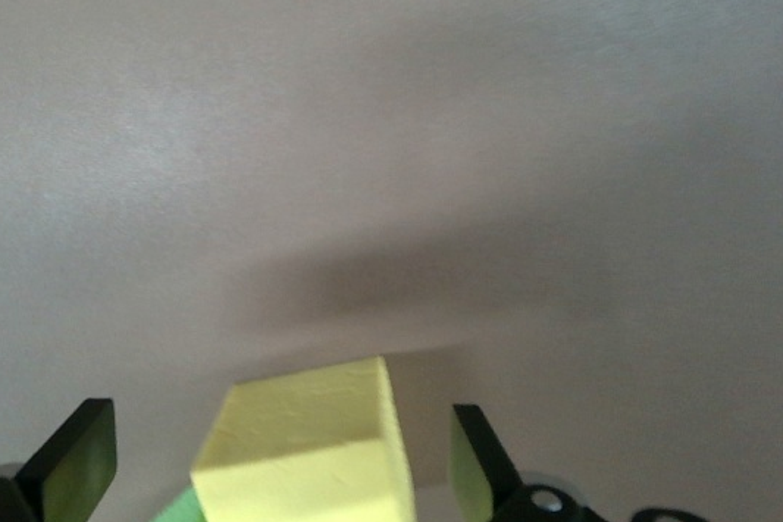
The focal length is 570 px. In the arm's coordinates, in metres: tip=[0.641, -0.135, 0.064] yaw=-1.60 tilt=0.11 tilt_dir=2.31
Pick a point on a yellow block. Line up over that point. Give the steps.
Yellow block: pixel (303, 483)
Going straight down, the gripper lands at: (306, 342)
Error right in the image ≈ 0.004 m
Error up in the image ≈ -0.023 m
Image right, in the arm's axes = (cos(yaw), sin(yaw)) = (cos(-1.60), sin(-1.60)) = (-0.029, -1.000)
Image up, in the arm's axes = (-sin(yaw), cos(yaw)) = (1.000, -0.029)
Move = error right · image right + error up · image up = 0.004 · (-0.029, -1.000) + (-0.023) · (1.000, -0.029) = (-0.023, -0.003) m
Goal = tip + move = (0.641, -0.135) + (-0.023, -0.003) = (0.618, -0.138) m
Distance to move = √((-0.023)² + (-0.003)²) = 0.023 m
Already lined up (within 0.02 m)? 0.023 ≥ 0.02, so no
